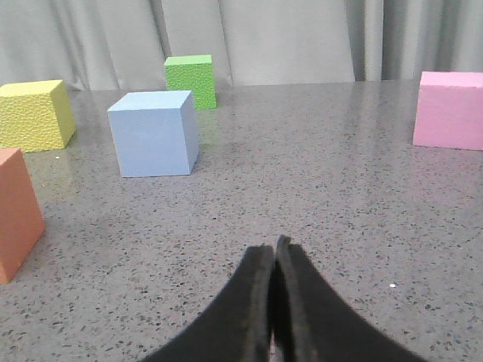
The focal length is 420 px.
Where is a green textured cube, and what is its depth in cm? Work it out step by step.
Position in the image: (190, 80)
Endpoints: (167, 86), (214, 80)
Size in the image = sqrt((214 - 167)^2 + (86 - 80)^2) = 47 px
True size ≈ 6.1 cm
Distance = focal length * true size / size in the image = 420 * 6.1 / 47 = 54.5 cm
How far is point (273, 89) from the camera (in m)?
0.653
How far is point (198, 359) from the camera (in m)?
0.064
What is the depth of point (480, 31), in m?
0.647
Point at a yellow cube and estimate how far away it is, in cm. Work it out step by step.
Position in the image: (35, 114)
Endpoints: (33, 82), (39, 151)
Size in the image = sqrt((39 - 33)^2 + (151 - 82)^2) = 69 px
True size ≈ 7.5 cm
Distance = focal length * true size / size in the image = 420 * 7.5 / 69 = 45.7 cm
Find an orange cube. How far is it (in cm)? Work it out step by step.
Position in the image: (18, 214)
Endpoints: (22, 152), (22, 264)
Size in the image = 264 - 152 = 112 px
True size ≈ 7.2 cm
Distance = focal length * true size / size in the image = 420 * 7.2 / 112 = 27.0 cm
